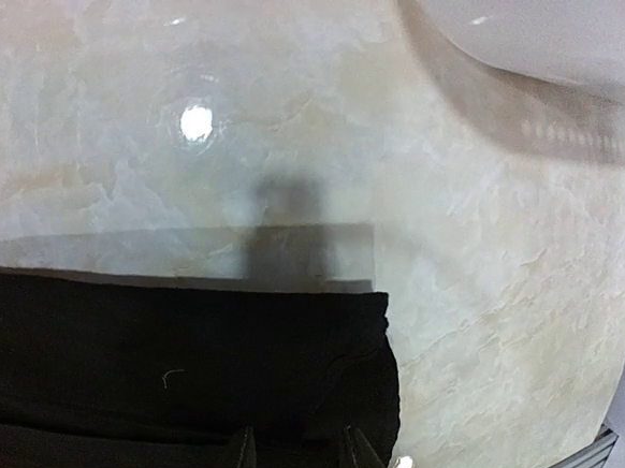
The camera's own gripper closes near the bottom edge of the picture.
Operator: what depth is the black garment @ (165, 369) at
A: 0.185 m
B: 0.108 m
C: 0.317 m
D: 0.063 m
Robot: A
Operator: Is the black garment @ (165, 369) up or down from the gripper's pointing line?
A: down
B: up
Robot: A
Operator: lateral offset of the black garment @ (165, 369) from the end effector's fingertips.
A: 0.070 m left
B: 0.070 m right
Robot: A
